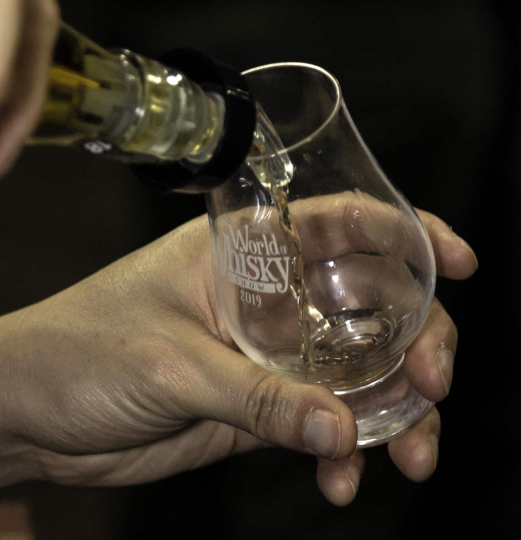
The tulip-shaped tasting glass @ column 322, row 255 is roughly 6.9 cm across.
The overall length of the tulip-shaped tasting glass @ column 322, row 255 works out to 12.7 cm.
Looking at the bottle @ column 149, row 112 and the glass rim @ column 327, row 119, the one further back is the glass rim.
